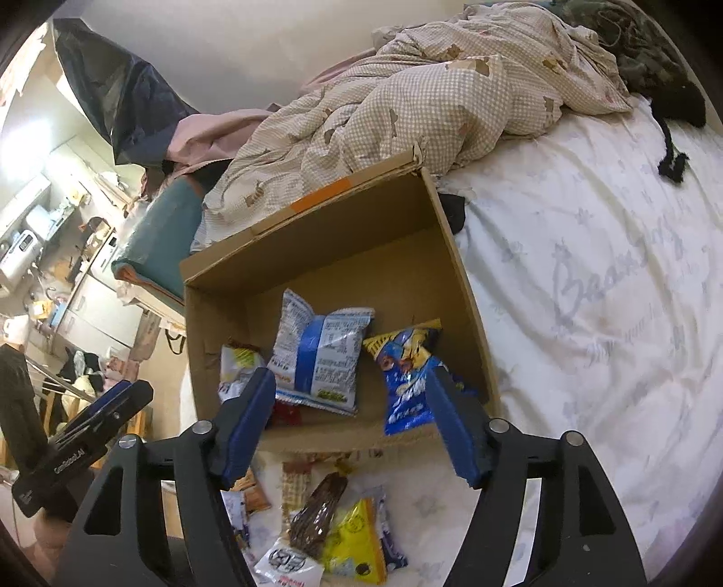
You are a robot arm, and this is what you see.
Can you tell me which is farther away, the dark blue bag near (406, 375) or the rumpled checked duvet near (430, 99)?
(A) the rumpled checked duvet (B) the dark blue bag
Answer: A
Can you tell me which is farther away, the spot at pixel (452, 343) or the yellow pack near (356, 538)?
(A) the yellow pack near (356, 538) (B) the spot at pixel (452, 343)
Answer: B
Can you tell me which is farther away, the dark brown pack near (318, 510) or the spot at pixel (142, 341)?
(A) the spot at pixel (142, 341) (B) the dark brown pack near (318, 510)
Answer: A
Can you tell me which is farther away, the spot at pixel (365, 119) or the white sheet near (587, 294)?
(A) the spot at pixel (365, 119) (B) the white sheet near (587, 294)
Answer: A
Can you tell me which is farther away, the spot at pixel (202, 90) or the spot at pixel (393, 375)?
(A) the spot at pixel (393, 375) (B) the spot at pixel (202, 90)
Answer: B
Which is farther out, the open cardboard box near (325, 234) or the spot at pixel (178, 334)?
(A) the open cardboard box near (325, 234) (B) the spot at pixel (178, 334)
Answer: B
